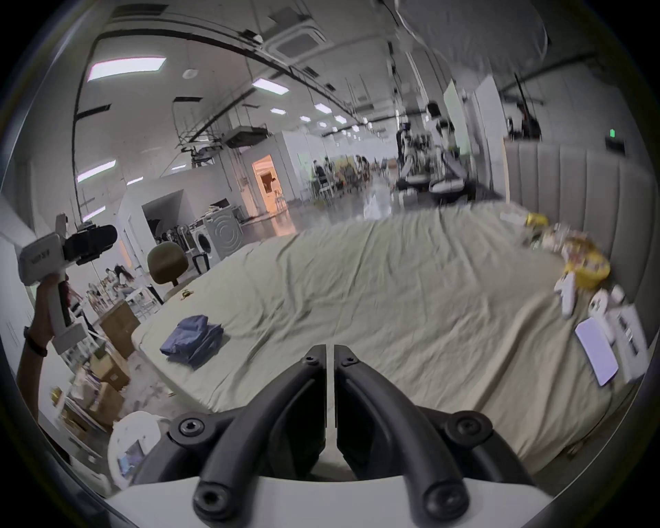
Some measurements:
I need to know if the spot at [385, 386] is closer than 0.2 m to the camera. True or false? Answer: true
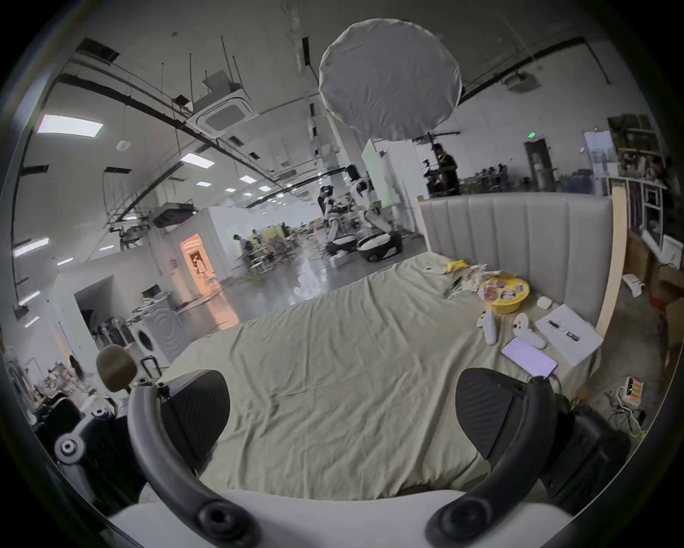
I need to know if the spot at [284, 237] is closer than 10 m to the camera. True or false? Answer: true
